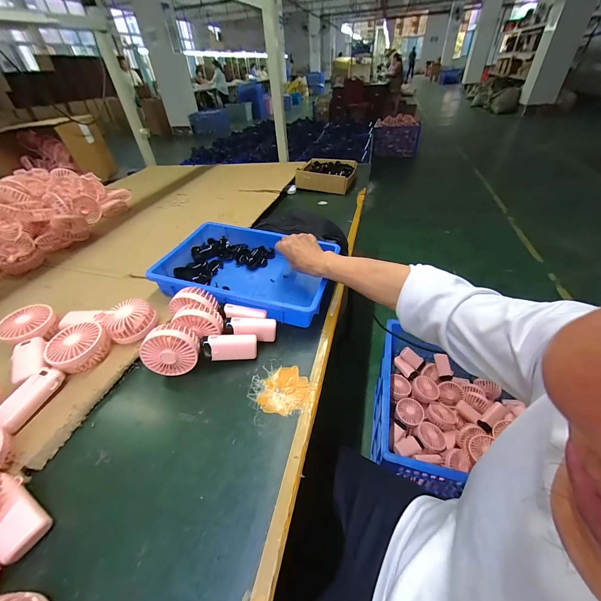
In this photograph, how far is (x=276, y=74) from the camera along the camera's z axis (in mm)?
1084

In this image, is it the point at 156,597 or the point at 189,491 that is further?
the point at 189,491

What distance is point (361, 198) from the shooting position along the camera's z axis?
3.274ft

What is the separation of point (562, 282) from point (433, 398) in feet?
4.631

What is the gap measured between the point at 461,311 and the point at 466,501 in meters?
0.226

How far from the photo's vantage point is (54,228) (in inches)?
29.90

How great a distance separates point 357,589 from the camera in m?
0.417

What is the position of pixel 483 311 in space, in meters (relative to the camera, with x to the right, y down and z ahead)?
(0.210, 0.013, 0.318)

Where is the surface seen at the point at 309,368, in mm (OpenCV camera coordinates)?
(16, 117, 476)

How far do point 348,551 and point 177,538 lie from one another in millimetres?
297

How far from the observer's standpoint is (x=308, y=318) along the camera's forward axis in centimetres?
50.4

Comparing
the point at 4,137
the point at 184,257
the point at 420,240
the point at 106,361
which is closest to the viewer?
the point at 106,361

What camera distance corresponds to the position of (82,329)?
0.474m

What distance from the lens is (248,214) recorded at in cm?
86.5

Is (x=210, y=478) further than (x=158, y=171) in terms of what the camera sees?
No

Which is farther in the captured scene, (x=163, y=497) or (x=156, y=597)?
(x=163, y=497)

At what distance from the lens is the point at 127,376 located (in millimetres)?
478

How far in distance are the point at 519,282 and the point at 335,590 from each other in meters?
1.838

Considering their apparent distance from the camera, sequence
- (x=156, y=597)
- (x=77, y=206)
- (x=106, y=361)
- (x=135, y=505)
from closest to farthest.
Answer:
(x=156, y=597) < (x=135, y=505) < (x=106, y=361) < (x=77, y=206)

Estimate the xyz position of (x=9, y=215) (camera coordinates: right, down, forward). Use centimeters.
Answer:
(-77.7, -22.8, 73.8)

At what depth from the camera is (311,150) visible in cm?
255.9

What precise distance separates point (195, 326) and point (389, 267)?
343 mm

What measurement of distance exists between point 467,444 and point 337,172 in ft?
3.148
